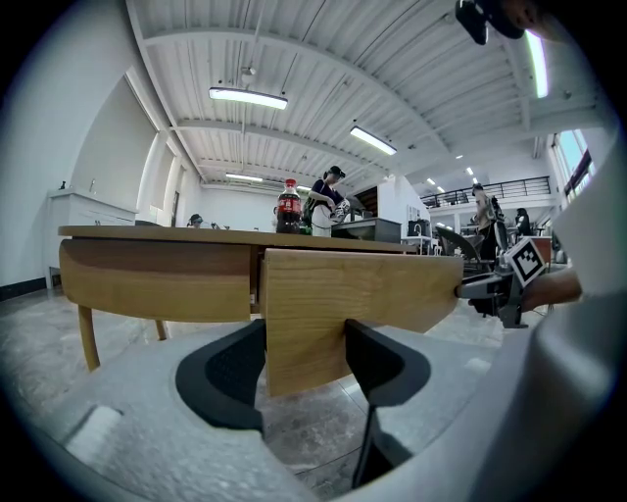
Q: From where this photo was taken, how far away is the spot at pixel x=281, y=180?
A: Approximately 522.3 cm.
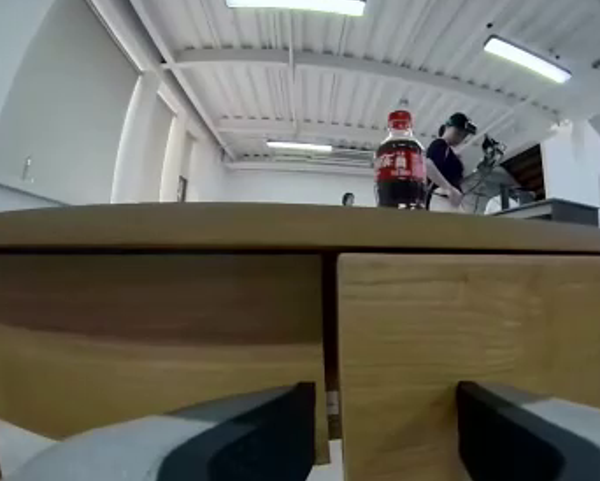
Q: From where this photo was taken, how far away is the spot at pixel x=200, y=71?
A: Approximately 347.0 cm.
